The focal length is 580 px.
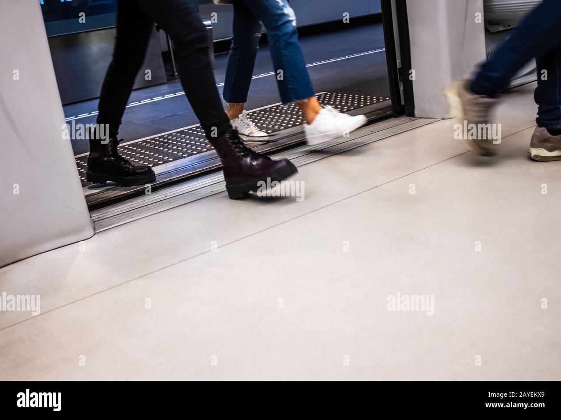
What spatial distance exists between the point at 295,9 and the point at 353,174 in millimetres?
5137

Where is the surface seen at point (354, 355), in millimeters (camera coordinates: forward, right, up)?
(959, 122, -240)

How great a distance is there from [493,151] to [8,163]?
54.9 inches

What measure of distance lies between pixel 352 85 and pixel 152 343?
2384mm

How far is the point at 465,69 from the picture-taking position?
231 centimetres

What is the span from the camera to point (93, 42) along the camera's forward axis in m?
4.00

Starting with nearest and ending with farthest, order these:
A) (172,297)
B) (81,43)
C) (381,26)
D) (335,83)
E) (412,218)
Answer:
(172,297), (412,218), (335,83), (81,43), (381,26)

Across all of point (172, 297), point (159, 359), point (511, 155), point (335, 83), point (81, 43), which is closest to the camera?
point (159, 359)

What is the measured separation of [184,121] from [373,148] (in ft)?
3.67

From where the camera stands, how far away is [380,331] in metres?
1.01

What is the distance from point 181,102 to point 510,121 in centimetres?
190

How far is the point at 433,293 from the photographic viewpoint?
3.63 ft

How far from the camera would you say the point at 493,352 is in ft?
3.03

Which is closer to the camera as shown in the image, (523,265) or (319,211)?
(523,265)

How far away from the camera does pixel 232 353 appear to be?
1.00 metres

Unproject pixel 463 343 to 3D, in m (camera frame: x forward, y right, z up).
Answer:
(0.96, 0.30, -0.22)

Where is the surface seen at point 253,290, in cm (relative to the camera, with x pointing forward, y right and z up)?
(120, -6, -17)

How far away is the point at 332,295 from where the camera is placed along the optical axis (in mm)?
1144

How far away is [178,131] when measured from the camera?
2.59 metres

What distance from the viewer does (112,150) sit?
6.02 feet

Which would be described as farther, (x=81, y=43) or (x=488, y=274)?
(x=81, y=43)

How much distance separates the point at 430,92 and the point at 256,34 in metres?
0.74

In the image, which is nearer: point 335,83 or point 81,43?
point 335,83
